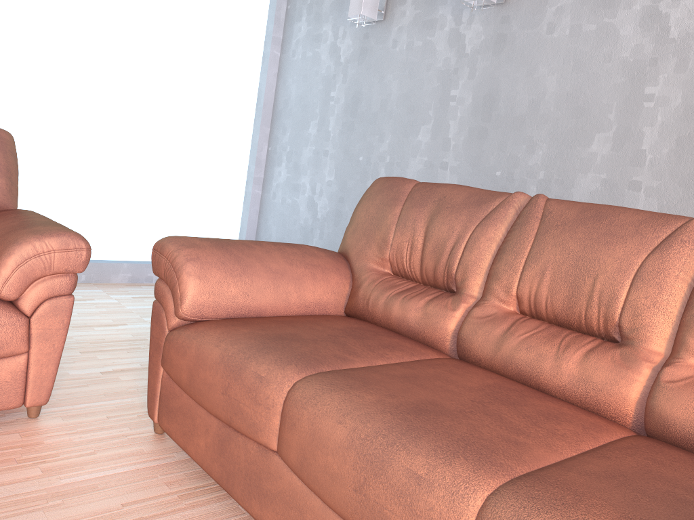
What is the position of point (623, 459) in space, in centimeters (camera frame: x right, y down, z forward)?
(55, 40, 120)

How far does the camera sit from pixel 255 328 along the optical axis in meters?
1.74

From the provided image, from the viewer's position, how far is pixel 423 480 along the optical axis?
1.08 m

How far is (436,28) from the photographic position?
3382 mm

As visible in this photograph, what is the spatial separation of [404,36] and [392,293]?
213cm

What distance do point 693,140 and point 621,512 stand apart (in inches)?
74.5

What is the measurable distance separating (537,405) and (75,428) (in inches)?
56.4

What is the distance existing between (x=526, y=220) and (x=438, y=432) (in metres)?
0.86

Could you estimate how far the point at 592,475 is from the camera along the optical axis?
110 cm

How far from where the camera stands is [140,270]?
4159mm

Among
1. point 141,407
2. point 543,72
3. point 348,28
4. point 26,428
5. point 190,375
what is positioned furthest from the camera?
point 348,28

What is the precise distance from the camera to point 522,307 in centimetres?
174

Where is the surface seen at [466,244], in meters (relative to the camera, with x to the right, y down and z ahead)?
(0.38, -0.05, 1.91)

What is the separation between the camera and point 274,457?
1443 mm

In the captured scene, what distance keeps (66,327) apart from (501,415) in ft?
4.58

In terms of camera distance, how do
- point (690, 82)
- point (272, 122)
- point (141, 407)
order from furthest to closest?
point (272, 122) → point (690, 82) → point (141, 407)

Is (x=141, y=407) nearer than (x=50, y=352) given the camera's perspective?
No

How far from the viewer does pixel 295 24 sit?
4.40 meters

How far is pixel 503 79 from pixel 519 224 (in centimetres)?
148

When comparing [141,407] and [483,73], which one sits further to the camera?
[483,73]

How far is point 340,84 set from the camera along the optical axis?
3992mm

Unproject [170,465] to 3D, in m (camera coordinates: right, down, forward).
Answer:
(-0.53, 0.61, 1.80)
